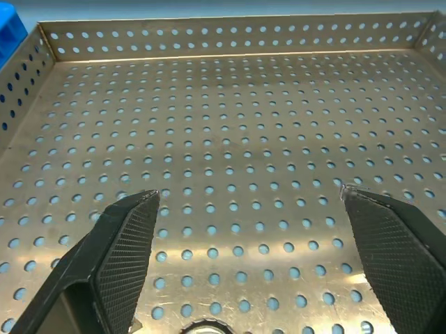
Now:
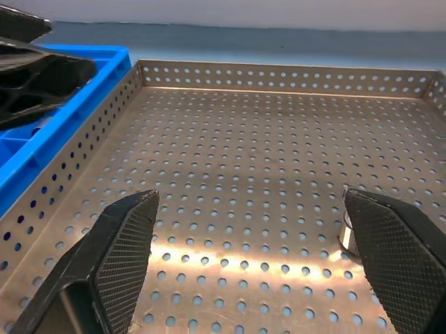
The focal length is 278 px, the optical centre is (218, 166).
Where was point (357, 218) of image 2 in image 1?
on the gripper
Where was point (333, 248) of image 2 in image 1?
hidden
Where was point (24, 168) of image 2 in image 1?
out of view
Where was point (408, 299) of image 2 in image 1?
on the gripper
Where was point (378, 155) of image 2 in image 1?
[385, 129]
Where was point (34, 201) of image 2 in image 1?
out of view
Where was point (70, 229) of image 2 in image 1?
out of view
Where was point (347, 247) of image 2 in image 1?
hidden
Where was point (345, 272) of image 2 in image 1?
hidden
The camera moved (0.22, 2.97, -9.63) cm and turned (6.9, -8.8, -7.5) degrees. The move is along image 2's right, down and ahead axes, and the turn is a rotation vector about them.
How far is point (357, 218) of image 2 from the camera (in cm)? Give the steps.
In image 1: it moves with the camera, so can't triangulate
Depth by eye ≈ 9.5 cm
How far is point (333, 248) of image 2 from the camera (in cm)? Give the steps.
In image 1: hidden, so can't triangulate
Depth by eye ≈ 23.5 cm
